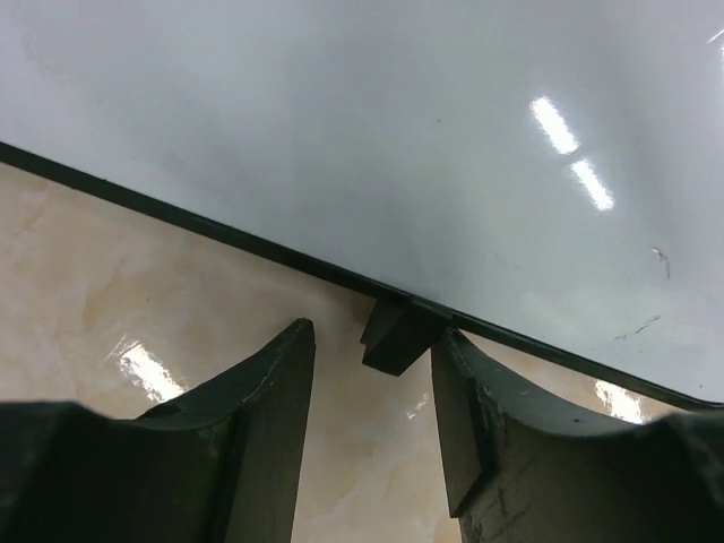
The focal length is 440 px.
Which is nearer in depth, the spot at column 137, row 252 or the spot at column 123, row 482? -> spot at column 123, row 482
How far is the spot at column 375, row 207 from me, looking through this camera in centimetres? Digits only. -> 15.1
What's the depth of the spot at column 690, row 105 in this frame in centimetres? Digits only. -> 16.4
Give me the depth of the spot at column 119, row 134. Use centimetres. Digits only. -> 13.8
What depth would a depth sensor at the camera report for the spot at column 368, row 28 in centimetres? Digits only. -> 14.5
